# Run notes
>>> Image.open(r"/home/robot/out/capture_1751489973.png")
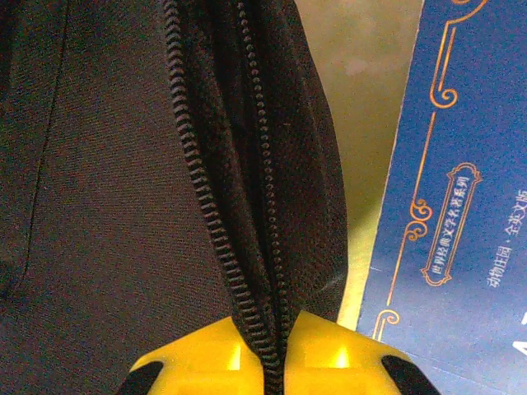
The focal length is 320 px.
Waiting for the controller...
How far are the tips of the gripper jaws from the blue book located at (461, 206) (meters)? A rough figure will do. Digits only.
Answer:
0.06
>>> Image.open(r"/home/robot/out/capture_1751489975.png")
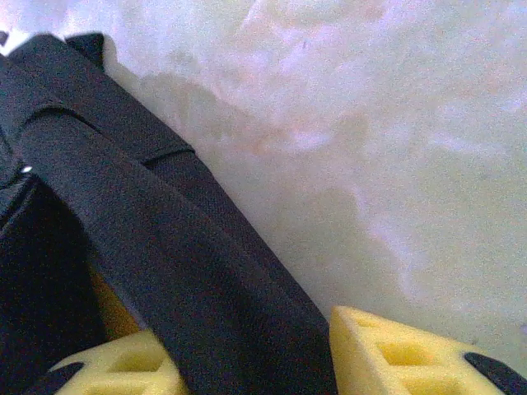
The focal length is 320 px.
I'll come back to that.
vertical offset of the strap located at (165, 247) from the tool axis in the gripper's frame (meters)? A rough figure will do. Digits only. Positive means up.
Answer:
0.02
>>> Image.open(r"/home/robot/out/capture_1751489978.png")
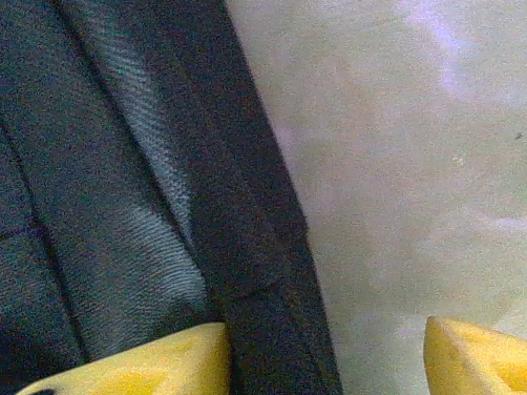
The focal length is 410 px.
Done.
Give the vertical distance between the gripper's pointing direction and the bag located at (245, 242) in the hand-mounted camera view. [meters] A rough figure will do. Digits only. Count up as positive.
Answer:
0.02
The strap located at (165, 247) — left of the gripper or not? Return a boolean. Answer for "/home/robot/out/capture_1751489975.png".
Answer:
True
